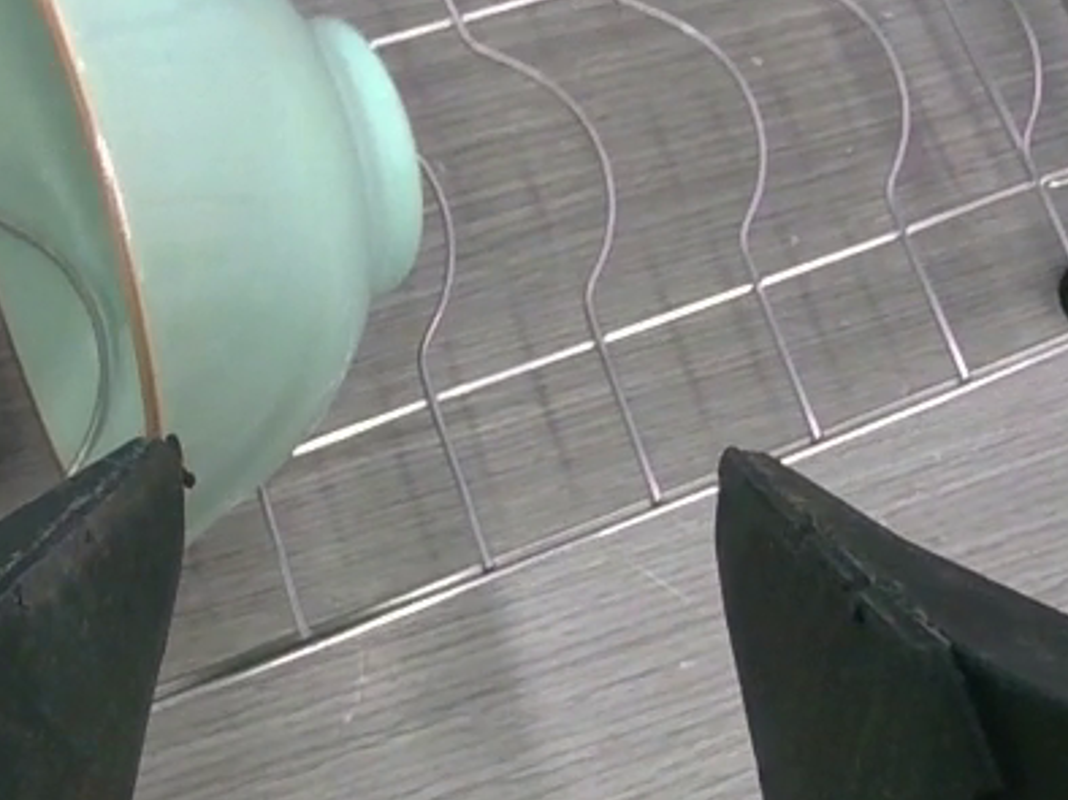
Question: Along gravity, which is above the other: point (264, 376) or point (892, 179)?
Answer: point (264, 376)

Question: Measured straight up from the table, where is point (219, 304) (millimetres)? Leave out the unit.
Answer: 135

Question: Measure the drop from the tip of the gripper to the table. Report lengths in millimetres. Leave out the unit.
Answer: 137

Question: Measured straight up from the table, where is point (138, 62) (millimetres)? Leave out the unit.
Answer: 143

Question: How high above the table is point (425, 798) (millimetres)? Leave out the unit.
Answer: 0

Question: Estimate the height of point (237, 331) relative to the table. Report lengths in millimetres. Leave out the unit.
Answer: 131

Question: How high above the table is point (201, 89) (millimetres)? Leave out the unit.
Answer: 138

